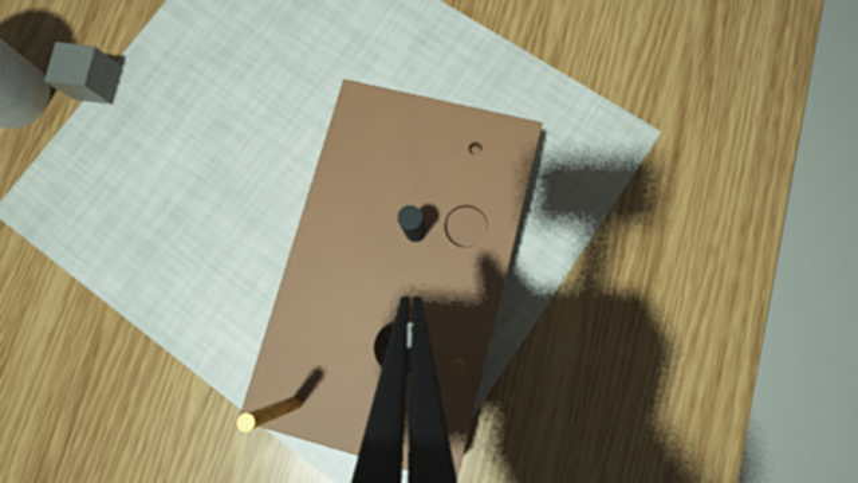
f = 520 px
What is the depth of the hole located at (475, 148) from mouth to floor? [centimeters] 0.8
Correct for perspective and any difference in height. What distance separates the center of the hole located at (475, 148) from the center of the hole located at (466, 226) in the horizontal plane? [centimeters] 4.3
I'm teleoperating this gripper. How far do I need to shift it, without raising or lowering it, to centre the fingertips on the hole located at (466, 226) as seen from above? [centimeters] 5.0
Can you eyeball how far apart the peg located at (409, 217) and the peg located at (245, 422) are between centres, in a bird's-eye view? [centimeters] 10.4
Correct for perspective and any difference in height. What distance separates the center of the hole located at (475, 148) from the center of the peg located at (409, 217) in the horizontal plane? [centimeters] 5.5
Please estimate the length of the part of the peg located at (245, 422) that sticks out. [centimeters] 6.3
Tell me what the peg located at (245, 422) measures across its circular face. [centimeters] 0.7
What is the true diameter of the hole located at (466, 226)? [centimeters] 2.3
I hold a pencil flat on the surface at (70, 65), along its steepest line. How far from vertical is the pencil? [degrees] 90
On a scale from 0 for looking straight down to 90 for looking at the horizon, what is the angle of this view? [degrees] 11
